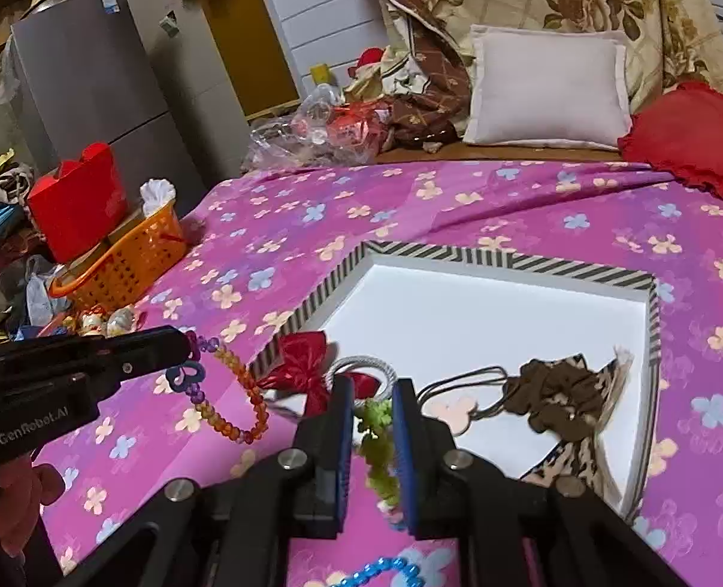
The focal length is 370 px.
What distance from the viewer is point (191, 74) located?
142.0 centimetres

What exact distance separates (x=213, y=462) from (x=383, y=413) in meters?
0.248

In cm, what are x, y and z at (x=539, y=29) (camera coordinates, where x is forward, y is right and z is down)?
(68.6, 46.0, -68.9)

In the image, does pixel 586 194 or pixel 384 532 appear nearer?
pixel 384 532

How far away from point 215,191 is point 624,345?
3.092 ft

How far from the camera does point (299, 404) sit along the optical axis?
1.030ft

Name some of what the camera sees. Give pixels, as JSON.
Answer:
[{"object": "orange-and-purple bead bracelet", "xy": [231, 394]}, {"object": "green-and-blue bead string", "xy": [378, 447]}]

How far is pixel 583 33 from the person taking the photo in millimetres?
626

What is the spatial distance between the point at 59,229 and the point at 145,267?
200mm

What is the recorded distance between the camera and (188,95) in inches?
59.61

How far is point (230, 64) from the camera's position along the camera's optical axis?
1.253 m

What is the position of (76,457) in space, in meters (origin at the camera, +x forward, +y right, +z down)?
(0.332, -0.371, 0.212)

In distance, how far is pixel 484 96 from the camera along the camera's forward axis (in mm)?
766

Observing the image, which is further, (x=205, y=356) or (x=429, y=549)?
(x=205, y=356)

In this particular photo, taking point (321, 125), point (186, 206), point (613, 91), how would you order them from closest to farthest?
1. point (613, 91)
2. point (321, 125)
3. point (186, 206)

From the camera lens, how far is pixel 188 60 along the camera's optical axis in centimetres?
136.5

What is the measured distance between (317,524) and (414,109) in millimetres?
930

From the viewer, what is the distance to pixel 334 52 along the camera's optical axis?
1.061 m
